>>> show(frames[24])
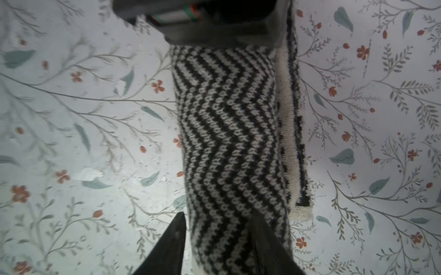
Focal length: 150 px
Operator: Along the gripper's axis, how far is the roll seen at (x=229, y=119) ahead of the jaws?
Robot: 4.2cm
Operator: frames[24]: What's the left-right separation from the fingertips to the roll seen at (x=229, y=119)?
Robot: right: 0.7cm
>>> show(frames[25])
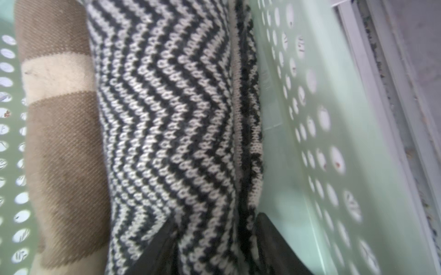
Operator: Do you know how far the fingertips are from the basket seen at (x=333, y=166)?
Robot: 6.8cm
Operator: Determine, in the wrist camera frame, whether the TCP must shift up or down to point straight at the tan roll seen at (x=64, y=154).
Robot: up
